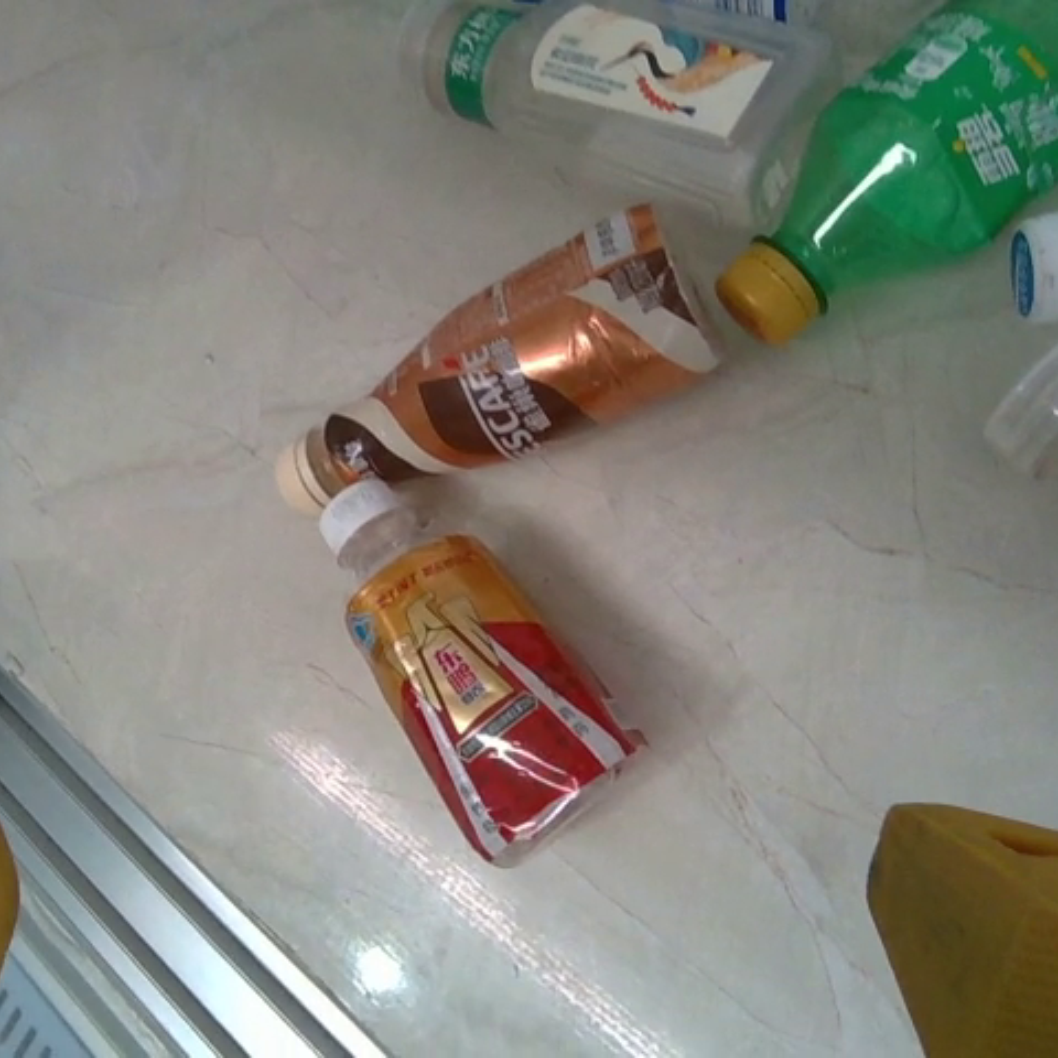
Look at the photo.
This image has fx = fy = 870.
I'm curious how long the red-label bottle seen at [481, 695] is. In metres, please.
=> Roughly 0.092 m.
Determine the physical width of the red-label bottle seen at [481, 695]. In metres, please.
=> That'd be about 0.054 m.
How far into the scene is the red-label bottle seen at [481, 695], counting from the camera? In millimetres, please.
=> The depth is 253 mm.
